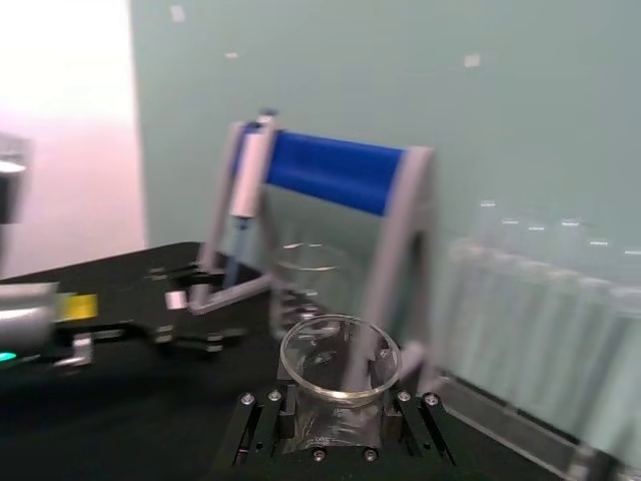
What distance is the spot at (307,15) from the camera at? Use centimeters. about 54.1cm
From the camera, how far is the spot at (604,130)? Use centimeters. about 33.9cm
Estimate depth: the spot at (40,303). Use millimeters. about 300mm
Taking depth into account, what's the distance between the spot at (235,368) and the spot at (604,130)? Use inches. about 17.5in
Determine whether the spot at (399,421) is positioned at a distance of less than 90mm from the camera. nope
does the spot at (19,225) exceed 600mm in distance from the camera yep
